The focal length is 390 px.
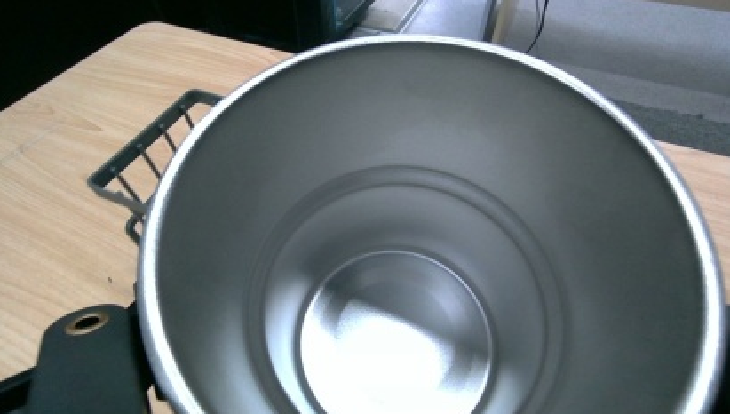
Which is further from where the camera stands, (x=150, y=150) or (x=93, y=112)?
(x=93, y=112)

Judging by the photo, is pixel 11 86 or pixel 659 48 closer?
pixel 11 86

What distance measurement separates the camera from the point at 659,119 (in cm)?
134.7

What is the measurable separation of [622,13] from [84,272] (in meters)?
2.23

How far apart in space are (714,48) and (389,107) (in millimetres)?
2114

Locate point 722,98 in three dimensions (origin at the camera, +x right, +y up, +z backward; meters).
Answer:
(1.293, 0.393, -1.394)

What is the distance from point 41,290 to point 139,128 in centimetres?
17.8

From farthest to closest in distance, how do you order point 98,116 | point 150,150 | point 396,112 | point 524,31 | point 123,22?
point 524,31
point 123,22
point 98,116
point 150,150
point 396,112

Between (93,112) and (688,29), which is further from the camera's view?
(688,29)

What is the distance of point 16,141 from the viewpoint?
1.264ft

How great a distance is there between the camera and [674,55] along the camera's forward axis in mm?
1533

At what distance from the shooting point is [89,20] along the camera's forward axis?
82.1 centimetres

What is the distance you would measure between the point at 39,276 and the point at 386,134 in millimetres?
330

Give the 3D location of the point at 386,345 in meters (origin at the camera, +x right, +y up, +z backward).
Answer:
(0.006, -0.037, -0.102)

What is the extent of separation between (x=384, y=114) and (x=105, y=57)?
53.9 centimetres

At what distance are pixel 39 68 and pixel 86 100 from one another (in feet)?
1.71

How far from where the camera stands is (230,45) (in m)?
0.48

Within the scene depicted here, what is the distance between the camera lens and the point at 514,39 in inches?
59.58

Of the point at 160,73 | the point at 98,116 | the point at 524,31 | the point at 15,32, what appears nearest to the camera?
the point at 98,116

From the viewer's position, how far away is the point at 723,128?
4.291 feet

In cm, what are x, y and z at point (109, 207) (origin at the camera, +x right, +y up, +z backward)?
(-21.9, 0.0, -32.8)

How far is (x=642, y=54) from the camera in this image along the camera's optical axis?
1558mm

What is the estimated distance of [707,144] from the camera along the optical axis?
126.9 centimetres
